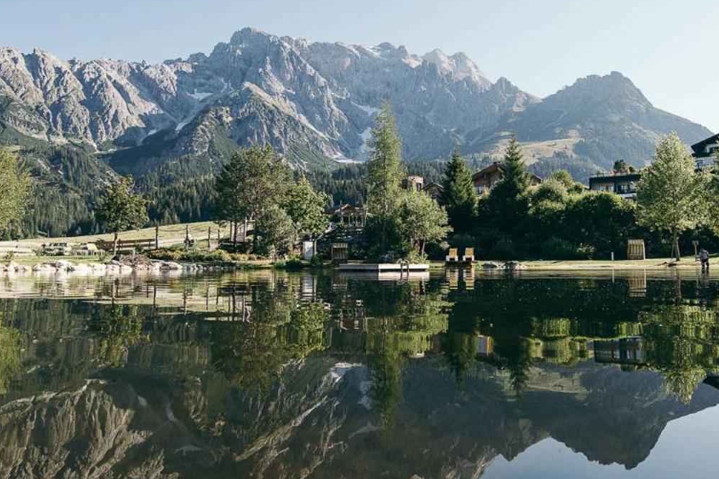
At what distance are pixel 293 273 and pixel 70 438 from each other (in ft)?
202

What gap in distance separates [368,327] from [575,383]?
9779 mm

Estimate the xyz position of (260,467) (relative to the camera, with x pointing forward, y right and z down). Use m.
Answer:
(7.42, -1.13, 2.69)

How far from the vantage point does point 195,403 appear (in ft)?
33.1

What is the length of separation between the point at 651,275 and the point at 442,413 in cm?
5058

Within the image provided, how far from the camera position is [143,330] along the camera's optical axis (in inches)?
745

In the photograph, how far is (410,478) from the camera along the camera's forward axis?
7.12 metres

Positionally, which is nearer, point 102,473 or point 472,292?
point 102,473

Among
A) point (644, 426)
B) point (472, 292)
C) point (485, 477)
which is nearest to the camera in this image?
point (485, 477)

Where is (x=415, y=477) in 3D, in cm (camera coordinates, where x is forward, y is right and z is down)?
(716, 69, 277)

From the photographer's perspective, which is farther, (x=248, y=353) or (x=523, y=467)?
(x=248, y=353)

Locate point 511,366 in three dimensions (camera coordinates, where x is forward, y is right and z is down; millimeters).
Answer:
(12774, 3299, 2710)

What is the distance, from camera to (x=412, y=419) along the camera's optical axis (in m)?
9.20

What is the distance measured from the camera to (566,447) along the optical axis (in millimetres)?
7978

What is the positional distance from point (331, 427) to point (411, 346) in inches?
282

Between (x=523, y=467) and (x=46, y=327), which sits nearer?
(x=523, y=467)

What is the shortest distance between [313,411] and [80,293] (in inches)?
1197

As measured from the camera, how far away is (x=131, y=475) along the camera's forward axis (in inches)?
287

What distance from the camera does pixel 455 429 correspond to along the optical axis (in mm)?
8746

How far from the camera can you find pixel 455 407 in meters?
9.75

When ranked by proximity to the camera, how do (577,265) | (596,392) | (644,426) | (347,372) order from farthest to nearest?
1. (577,265)
2. (347,372)
3. (596,392)
4. (644,426)

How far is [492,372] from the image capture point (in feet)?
40.2

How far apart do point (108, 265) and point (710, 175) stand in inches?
2947
